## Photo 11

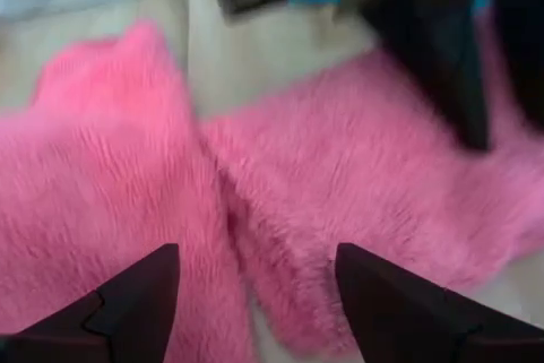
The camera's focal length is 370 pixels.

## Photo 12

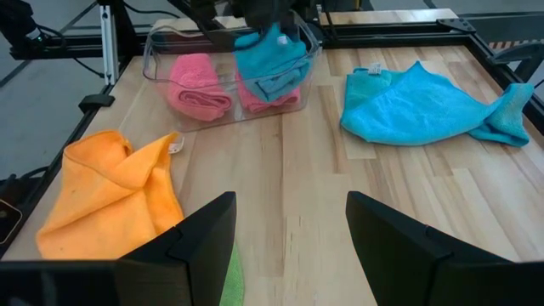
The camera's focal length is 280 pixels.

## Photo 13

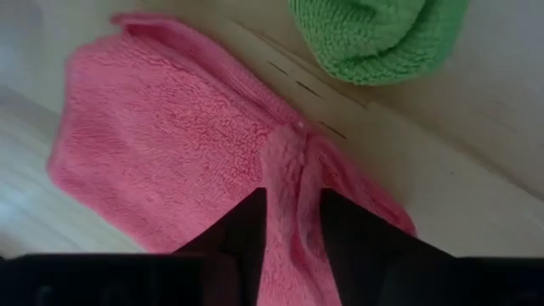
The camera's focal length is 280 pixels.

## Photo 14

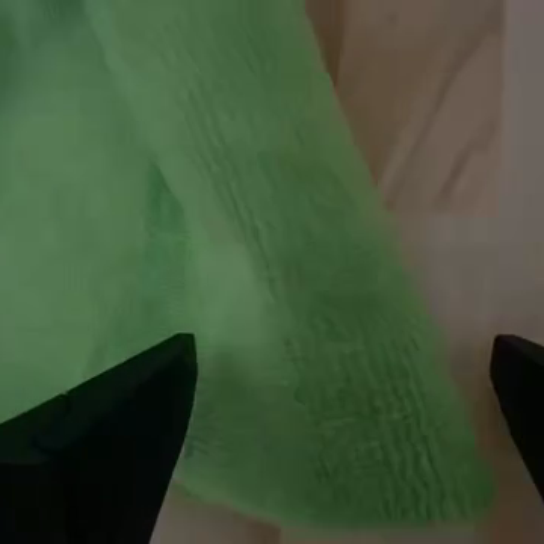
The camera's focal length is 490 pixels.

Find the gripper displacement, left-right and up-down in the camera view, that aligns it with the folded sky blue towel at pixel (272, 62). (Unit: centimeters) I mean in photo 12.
Move 0.9 centimetres to the left and 4.0 centimetres up.

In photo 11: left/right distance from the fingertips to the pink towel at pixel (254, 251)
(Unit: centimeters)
Probably 0.2 centimetres to the left.

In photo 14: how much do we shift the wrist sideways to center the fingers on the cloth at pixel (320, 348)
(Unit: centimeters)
Roughly 0.7 centimetres to the left for the cloth at pixel (320, 348).

